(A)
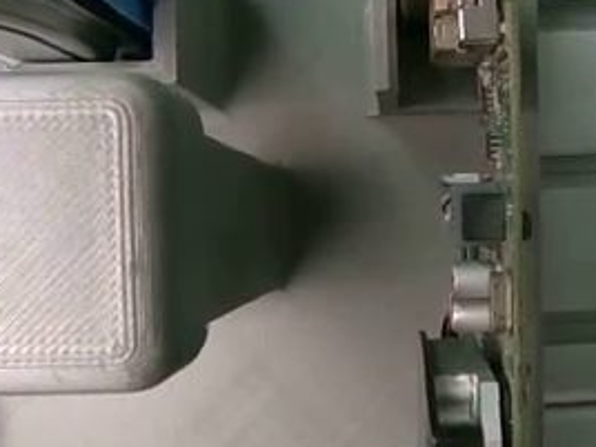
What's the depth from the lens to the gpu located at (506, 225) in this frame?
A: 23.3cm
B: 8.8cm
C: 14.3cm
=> C
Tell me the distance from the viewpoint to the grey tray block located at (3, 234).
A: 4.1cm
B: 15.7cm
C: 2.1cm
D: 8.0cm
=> D
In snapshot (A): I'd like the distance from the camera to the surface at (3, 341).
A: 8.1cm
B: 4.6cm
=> A
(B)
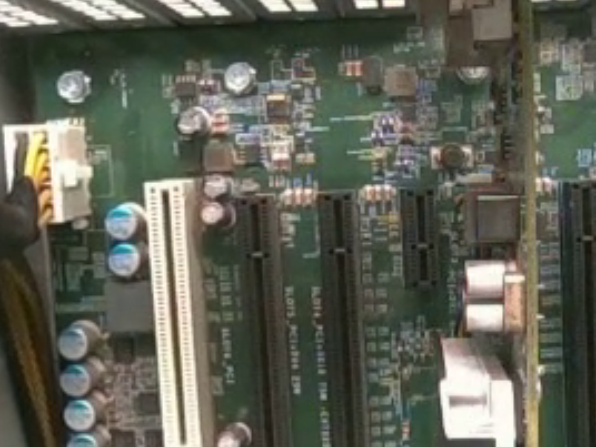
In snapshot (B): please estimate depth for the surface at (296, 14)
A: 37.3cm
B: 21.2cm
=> B
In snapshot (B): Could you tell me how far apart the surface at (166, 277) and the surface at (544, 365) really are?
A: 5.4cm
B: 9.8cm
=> B
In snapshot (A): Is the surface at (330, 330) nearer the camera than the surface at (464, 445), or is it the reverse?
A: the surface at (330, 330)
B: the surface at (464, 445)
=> B
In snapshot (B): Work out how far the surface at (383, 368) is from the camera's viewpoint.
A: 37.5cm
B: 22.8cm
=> B
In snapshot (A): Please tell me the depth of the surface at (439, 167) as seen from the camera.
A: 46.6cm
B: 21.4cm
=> B
